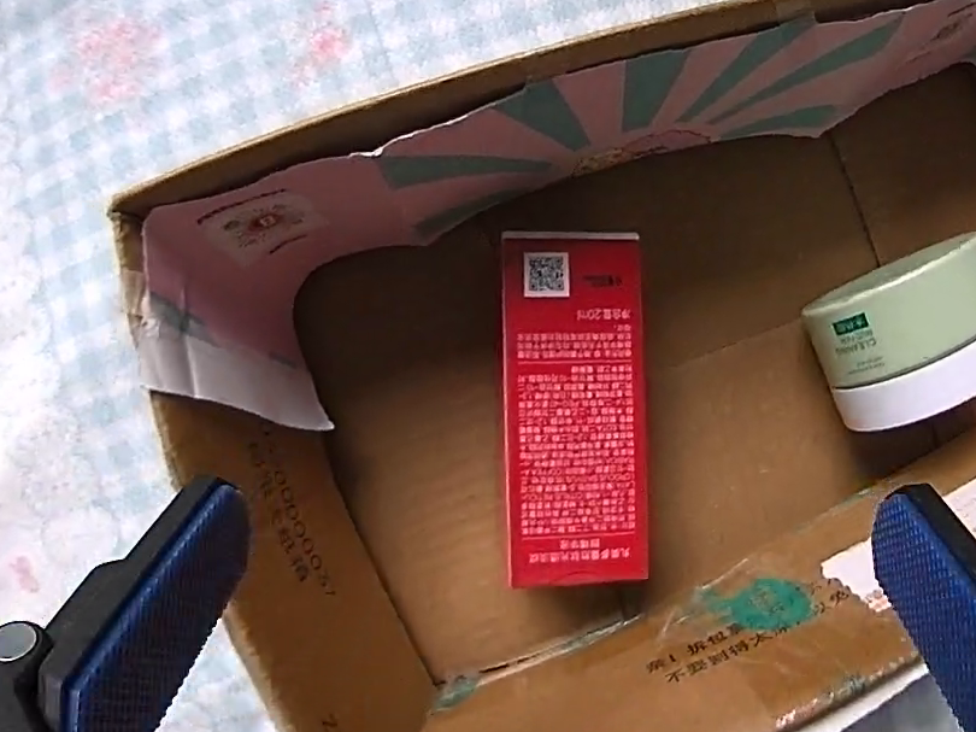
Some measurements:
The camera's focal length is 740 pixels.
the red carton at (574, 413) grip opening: 0.041 m.
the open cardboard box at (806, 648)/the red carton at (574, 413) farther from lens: The red carton.
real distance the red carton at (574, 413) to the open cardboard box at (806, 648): 0.092 m.
